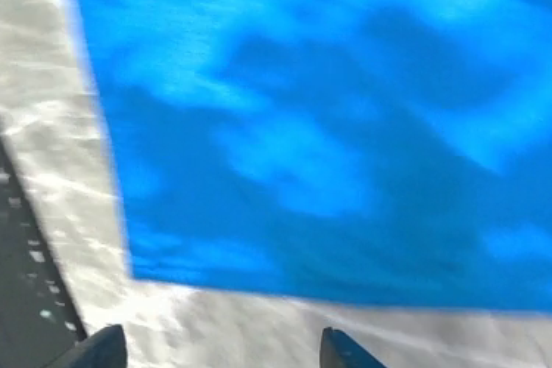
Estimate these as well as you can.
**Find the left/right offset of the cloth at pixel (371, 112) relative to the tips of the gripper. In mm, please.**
right: 47mm

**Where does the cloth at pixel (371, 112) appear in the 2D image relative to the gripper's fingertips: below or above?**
above

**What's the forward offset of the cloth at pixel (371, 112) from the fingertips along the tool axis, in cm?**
approximately 7.7cm

